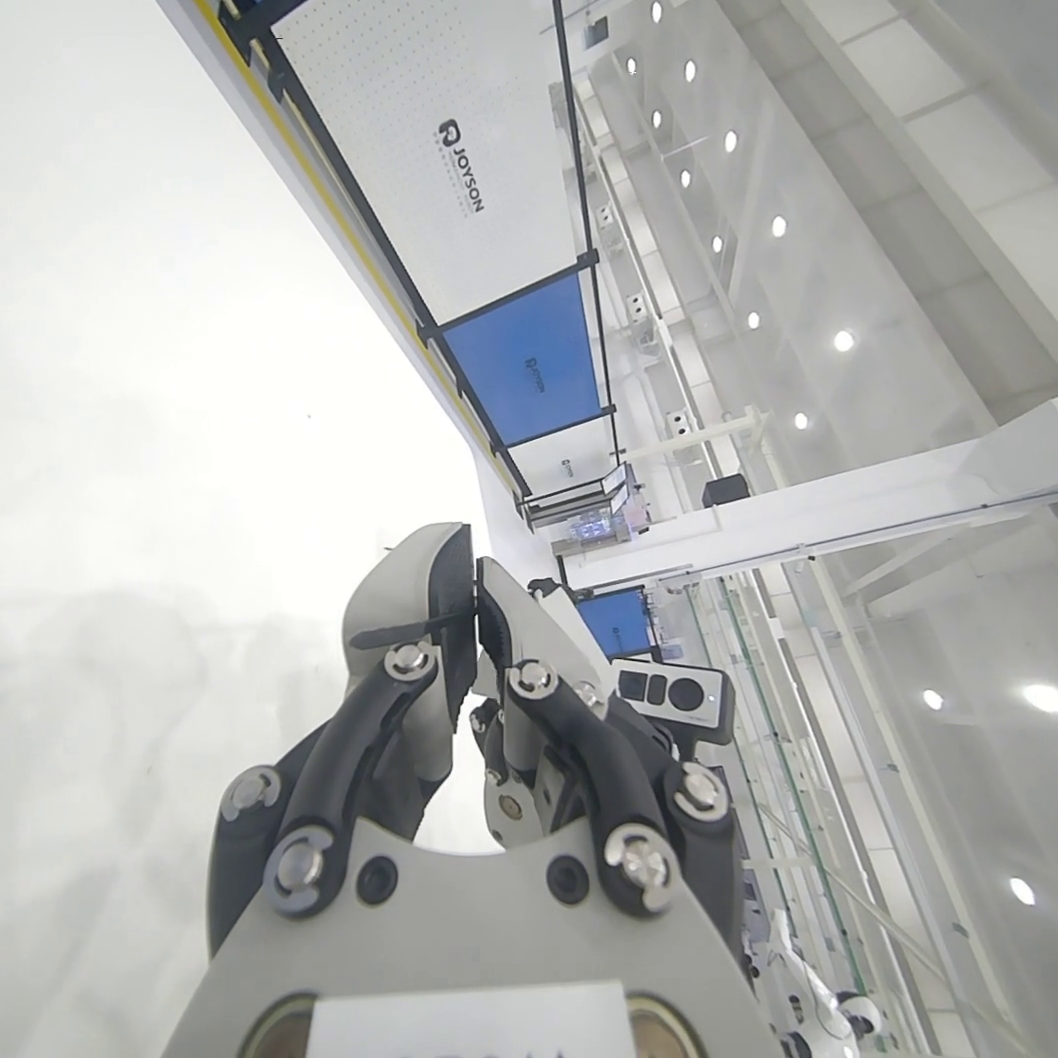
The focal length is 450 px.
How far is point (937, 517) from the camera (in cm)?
294.0
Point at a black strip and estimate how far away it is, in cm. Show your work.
Position in the image: (588, 258)
Opposite edges: (446, 330), (598, 254)
Size in pixels = sqrt((598 - 446)^2 + (330 - 254)^2) = 170 px
Actual size: about 88.6 cm
Depth = focal length * actual size / size in pixels = 450 * 88.6 / 170 = 234.5 cm
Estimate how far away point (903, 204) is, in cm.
324.1
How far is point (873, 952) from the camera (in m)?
4.20
